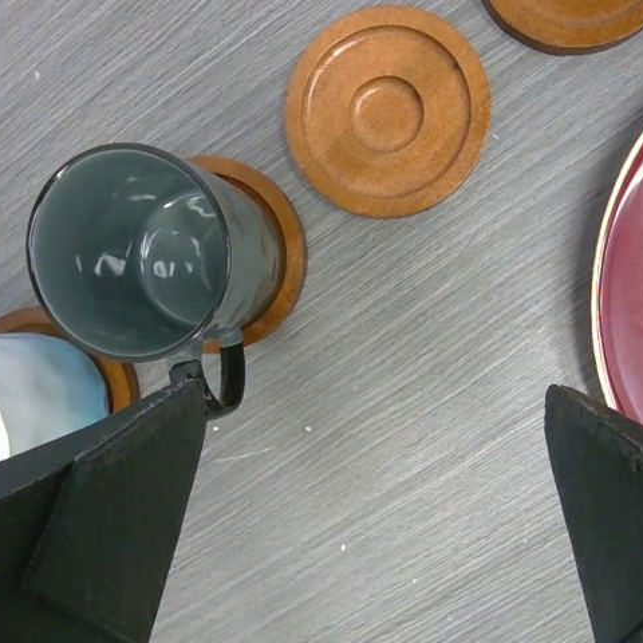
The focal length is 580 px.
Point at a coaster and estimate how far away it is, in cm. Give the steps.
Pixel: (389, 87)
Edge pixels: (286, 112), (489, 112)
Span in pixels = 489 - 286 = 203 px
Actual span ≈ 10.8 cm
Depth = focal length * actual span / span in pixels = 580 * 10.8 / 203 = 30.9 cm
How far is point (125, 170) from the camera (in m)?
0.26
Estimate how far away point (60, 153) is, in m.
0.34
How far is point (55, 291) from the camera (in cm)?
24.6
